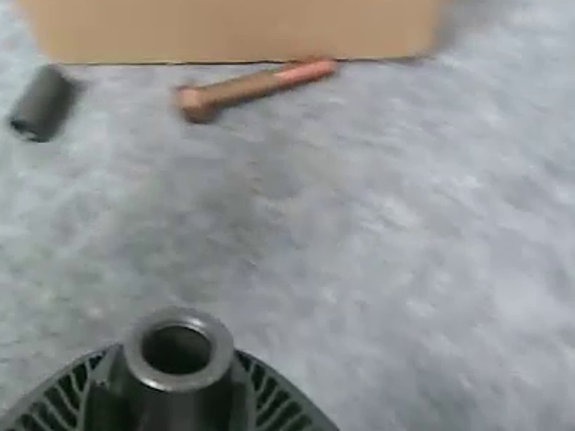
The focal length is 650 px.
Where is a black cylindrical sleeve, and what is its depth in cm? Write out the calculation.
Location: (42, 101)
Edge pixels: (23, 136), (65, 74)
Size in the image = √((65 − 23)² + (136 − 74)²) = 75 px
Actual size ≈ 3.5 cm
Depth = focal length × actual size ÷ size in the image = 650 × 3.5 ÷ 75 = 30.3 cm
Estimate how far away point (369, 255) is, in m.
0.253
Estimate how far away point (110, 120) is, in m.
0.308
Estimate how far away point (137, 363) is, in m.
0.113
